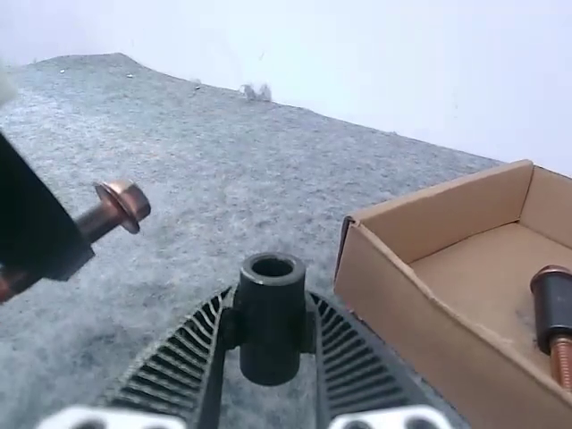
Now determine: the black sleeve @ 272,315 or the held bolt @ 121,206, which is farther from the camera?
A) the black sleeve
B) the held bolt
Answer:
B
How long is the black sleeve @ 272,315 physically?
A) 0.038 m
B) 0.078 m
Answer:
A
For the black sleeve @ 272,315, is its width over 0.04 m?
A) No
B) Yes
Answer:
A
